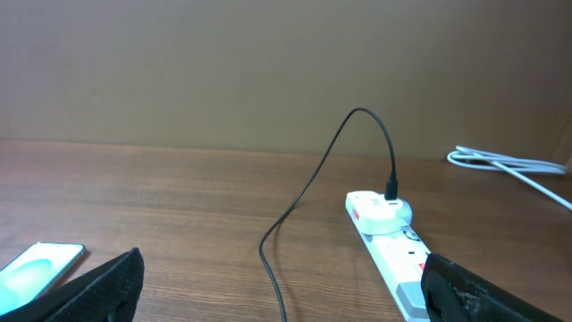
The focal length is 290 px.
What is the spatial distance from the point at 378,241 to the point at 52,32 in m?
0.710

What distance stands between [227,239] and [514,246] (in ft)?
1.255

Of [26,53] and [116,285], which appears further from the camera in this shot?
[26,53]

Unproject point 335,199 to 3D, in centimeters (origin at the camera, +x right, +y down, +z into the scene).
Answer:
(8.6, 6.5, 47.6)

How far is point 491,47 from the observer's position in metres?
0.531

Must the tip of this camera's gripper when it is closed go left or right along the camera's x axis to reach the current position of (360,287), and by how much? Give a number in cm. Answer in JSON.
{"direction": "right", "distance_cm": 8.5}

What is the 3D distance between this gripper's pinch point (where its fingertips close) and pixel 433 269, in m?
0.047

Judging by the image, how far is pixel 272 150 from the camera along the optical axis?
0.652 meters

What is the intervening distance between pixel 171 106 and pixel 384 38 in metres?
0.453

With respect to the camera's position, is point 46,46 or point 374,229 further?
point 46,46

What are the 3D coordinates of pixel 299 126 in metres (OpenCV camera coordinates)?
(0.036, -0.072, 0.623)

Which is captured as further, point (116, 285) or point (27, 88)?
point (27, 88)

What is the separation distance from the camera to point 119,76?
23.69 inches

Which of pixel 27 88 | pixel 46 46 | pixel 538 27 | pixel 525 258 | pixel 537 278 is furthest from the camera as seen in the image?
pixel 27 88

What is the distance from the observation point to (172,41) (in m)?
0.564

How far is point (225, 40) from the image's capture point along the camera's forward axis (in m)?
0.558

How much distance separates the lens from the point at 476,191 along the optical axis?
510 millimetres

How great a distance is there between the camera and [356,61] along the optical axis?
1.832ft

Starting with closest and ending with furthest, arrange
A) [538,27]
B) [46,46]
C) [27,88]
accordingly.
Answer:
1. [538,27]
2. [46,46]
3. [27,88]

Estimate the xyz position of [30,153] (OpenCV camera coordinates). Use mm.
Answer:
(-538, -15, 612)

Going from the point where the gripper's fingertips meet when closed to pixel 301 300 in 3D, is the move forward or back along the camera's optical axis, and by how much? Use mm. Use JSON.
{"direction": "forward", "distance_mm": 206}

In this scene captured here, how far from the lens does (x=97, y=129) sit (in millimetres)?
658

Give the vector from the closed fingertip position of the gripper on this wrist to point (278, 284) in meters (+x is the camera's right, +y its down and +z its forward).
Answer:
(-0.005, 0.102, 0.224)

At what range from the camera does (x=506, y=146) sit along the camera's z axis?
0.611 m

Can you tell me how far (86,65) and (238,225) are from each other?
0.487 meters

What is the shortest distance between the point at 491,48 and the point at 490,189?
0.259 m

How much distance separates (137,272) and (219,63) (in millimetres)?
543
